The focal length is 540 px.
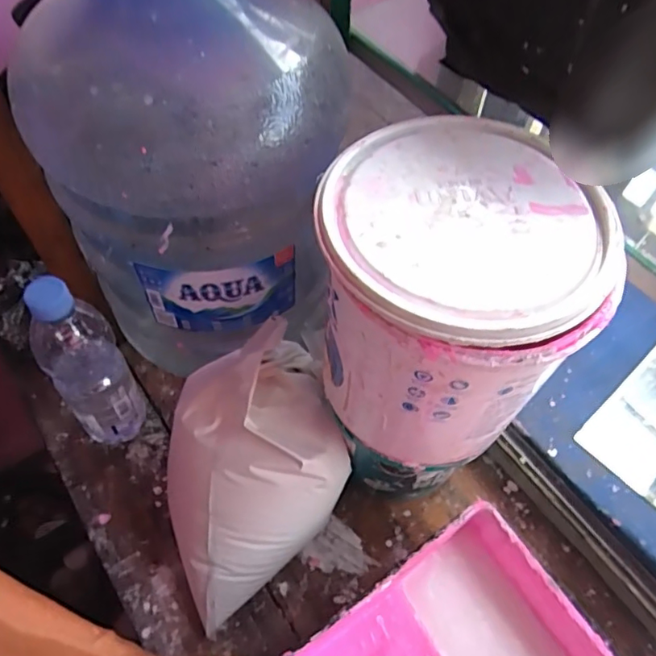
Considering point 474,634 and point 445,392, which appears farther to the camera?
point 474,634

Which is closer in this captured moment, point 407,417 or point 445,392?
point 445,392

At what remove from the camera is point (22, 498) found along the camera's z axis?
1293 mm

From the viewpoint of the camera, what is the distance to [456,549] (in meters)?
0.523

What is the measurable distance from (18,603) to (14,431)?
1187 millimetres

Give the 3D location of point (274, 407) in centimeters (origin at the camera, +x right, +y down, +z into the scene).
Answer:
(-5.0, 7.4, 50.7)

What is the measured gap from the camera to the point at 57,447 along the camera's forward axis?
0.608 metres

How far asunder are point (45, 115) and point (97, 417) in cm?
29.5

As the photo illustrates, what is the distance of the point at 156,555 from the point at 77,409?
0.553ft

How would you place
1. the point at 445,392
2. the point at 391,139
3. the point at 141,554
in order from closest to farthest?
the point at 445,392, the point at 391,139, the point at 141,554

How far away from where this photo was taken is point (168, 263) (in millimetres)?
442

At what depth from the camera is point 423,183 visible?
0.342 meters

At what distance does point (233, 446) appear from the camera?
1.593 ft

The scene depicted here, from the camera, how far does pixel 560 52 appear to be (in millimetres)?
371

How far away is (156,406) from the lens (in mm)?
640

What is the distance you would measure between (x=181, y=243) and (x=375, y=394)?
0.189 m

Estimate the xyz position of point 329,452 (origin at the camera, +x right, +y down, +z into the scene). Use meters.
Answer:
(0.001, 0.114, 0.497)

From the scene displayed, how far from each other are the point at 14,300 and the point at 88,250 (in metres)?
0.233

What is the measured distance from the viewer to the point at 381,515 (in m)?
0.585

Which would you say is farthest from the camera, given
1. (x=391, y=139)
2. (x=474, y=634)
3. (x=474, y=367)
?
(x=474, y=634)

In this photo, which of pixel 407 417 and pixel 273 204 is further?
pixel 273 204

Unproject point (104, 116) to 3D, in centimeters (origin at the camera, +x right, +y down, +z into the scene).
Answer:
(-14.6, -13.9, 35.5)

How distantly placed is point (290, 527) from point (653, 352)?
0.494 metres
